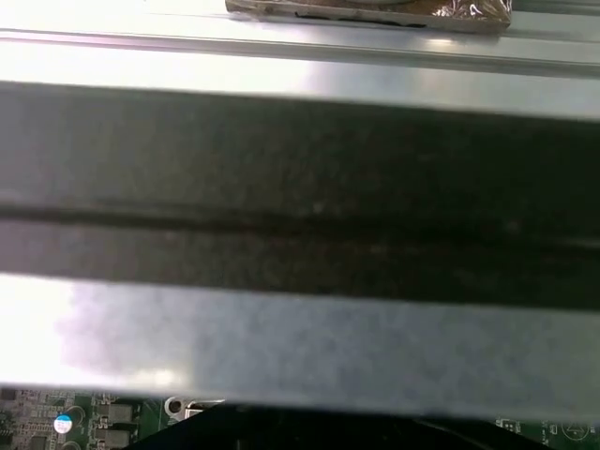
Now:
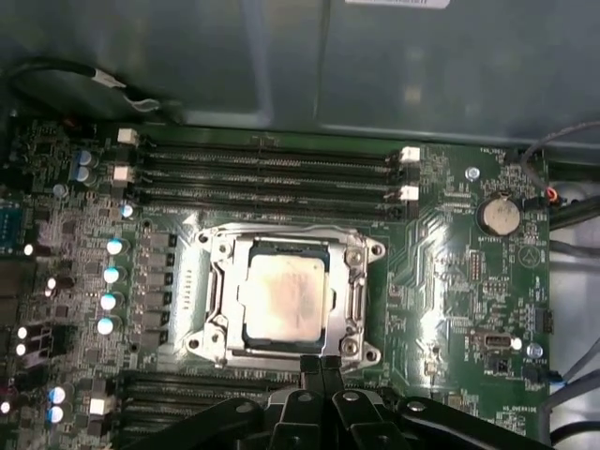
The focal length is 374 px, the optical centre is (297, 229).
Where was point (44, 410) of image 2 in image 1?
out of view
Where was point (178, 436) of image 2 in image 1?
on the gripper
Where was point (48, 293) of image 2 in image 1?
out of view
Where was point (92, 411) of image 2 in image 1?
out of view
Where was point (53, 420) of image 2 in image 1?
out of view
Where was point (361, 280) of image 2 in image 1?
out of view
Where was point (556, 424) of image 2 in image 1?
out of view
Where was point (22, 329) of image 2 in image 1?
out of view
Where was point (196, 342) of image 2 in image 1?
out of view
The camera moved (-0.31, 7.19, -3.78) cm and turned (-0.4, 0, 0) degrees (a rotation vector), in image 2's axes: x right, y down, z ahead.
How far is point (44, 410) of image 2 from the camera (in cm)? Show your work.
Same point in image 1: out of view, so can't triangulate
Estimated depth ≈ 19.2 cm
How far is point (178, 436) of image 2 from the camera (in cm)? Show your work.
Same point in image 1: it moves with the camera, so can't triangulate
Estimated depth ≈ 8.9 cm
